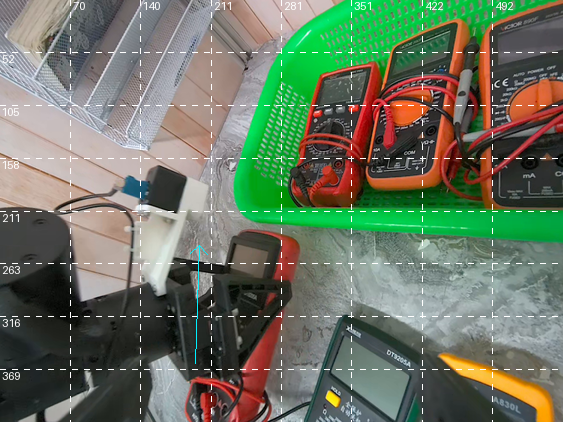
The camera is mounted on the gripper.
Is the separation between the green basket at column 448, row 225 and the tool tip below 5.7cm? No.
